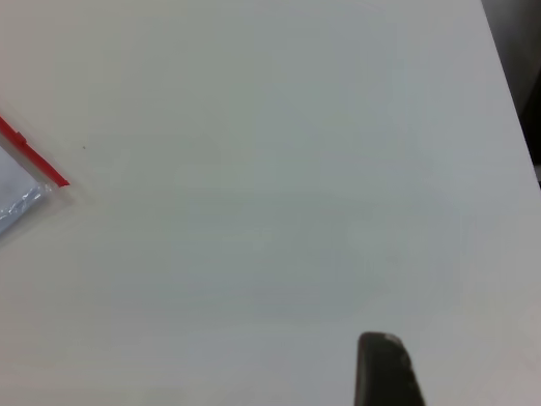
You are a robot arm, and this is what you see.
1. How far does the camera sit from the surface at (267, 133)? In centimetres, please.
around 57.4 centimetres
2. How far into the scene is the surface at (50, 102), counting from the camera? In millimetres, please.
around 582 millimetres
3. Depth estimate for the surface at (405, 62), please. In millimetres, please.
around 622 millimetres
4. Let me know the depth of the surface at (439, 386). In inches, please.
around 18.4 inches
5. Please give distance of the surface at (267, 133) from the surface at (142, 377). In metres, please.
around 0.241 metres
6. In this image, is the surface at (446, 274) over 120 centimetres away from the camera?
no
